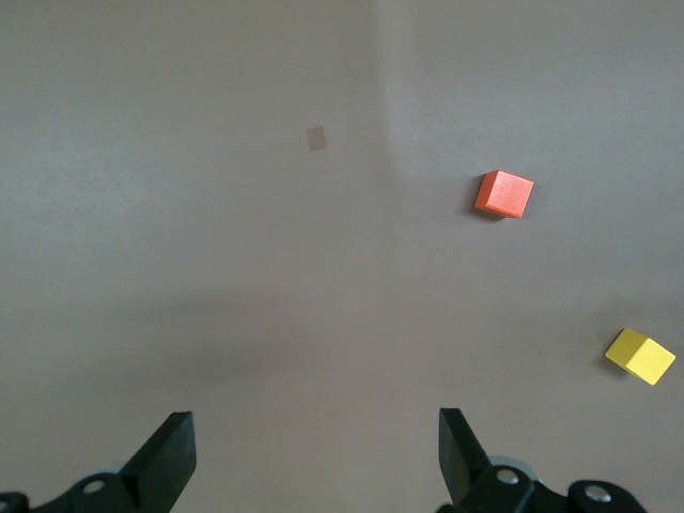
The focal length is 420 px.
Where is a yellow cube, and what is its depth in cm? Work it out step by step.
Pixel: (639, 355)
Endpoints: (630, 371), (651, 339)
Apparent size = sqrt((651 - 630)^2 + (371 - 339)^2) = 38 px
Actual size ≈ 5.1 cm
Distance = focal length * actual size / apparent size = 420 * 5.1 / 38 = 56.4 cm
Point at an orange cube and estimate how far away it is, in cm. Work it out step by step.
Pixel: (504, 191)
Endpoints: (480, 185), (527, 201)
Apparent size = sqrt((527 - 480)^2 + (201 - 185)^2) = 50 px
Actual size ≈ 6.2 cm
Distance = focal length * actual size / apparent size = 420 * 6.2 / 50 = 52.1 cm
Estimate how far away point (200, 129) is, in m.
0.551
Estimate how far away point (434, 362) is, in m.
0.594
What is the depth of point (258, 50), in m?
0.539
